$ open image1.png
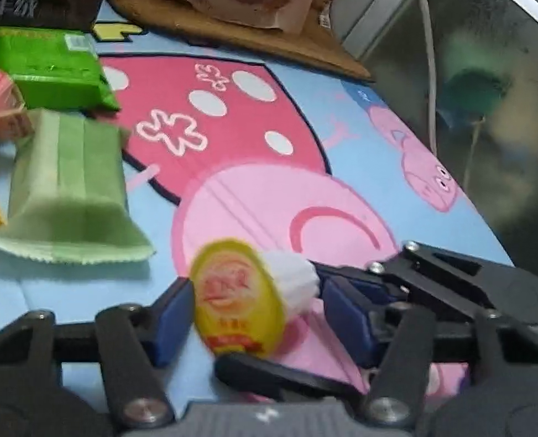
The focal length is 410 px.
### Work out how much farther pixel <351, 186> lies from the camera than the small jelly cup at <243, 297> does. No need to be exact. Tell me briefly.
Estimated 15 cm.

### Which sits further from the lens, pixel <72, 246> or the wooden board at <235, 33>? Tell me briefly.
The wooden board at <235, 33> is the more distant one.

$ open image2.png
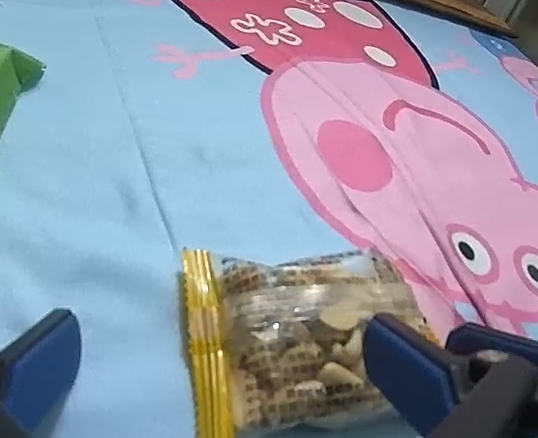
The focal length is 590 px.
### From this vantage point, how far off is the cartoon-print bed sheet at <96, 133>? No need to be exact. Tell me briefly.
Roughly 23 cm from the viewpoint.

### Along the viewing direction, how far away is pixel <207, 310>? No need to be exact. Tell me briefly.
18 cm.

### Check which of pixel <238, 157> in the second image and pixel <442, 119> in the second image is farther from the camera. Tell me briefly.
Probably pixel <442, 119> in the second image.

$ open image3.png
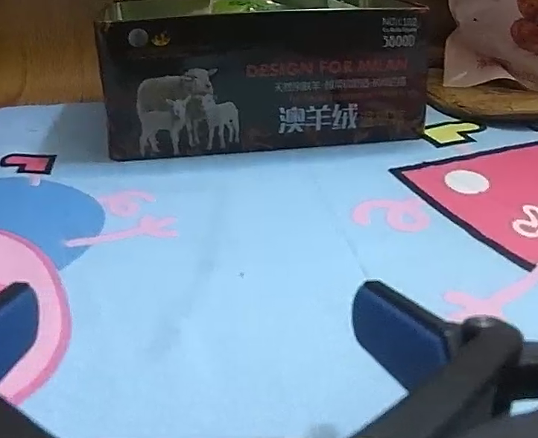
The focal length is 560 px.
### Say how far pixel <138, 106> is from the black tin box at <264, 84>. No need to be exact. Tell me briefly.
Looks like 8 cm.

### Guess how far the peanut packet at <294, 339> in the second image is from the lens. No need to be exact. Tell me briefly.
It's about 17 cm away.

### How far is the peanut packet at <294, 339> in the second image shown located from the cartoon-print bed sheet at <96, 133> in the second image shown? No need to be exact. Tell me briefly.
Around 12 cm, point to point.

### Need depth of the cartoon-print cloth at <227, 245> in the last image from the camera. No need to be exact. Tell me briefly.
25 cm, roughly.

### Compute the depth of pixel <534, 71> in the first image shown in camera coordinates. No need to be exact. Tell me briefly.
Roughly 48 cm.

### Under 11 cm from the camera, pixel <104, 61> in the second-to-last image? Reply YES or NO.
NO.

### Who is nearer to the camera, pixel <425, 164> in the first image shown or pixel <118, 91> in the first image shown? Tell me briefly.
Pixel <118, 91> in the first image shown, it seems.

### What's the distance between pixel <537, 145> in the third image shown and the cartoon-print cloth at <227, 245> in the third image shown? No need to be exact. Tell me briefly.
23 cm

